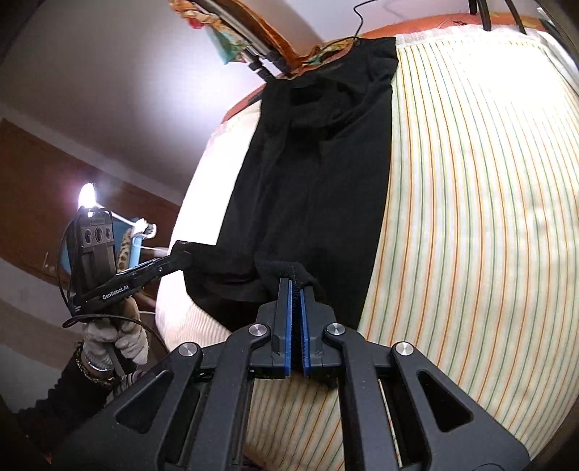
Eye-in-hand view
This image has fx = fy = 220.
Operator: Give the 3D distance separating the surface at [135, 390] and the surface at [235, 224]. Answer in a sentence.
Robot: Measured in 3D, the distance from the surface at [135, 390] to the surface at [235, 224] is 251 mm.
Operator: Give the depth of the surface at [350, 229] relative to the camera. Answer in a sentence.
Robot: The picture puts the surface at [350, 229] at a depth of 170 mm.
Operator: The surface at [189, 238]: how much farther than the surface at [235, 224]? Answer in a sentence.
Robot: The depth offset of the surface at [189, 238] relative to the surface at [235, 224] is 119 mm.
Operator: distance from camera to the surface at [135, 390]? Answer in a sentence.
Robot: Looking through the camera, the surface at [135, 390] is about 41 mm away.
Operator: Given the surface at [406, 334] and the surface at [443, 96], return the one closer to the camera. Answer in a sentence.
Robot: Between the surface at [443, 96] and the surface at [406, 334], the nearer to the camera turns out to be the surface at [406, 334].
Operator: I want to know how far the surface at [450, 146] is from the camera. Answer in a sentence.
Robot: Relative to the camera, the surface at [450, 146] sits at a depth of 134 mm.
